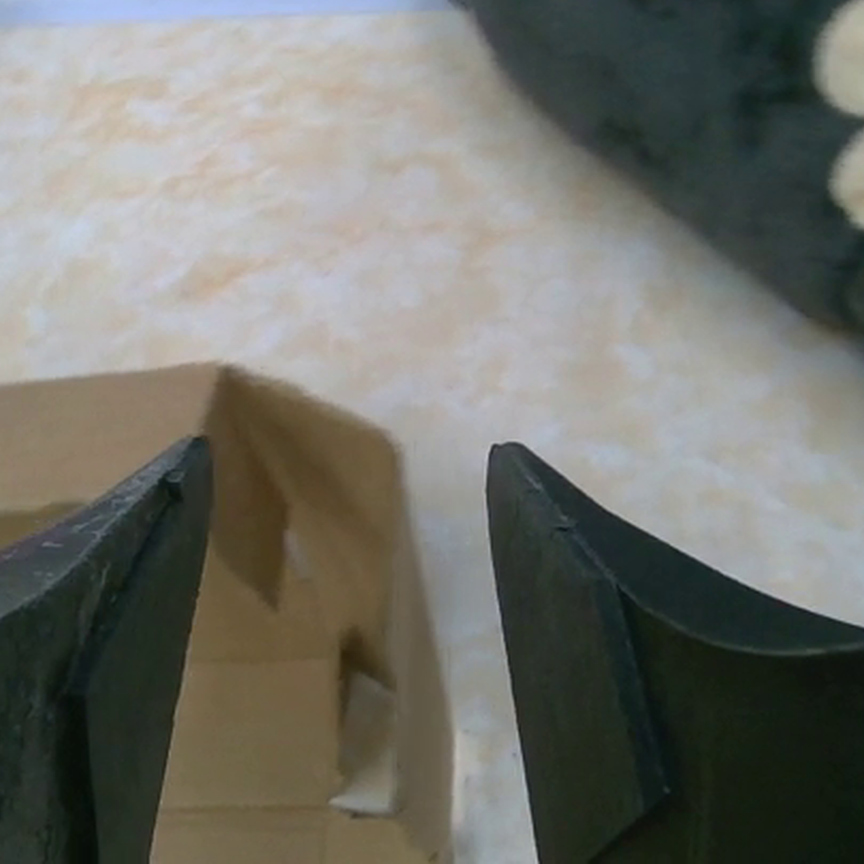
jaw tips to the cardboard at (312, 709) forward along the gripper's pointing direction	4 cm
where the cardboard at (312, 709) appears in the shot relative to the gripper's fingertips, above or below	Below
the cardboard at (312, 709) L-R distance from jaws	Left 2 cm
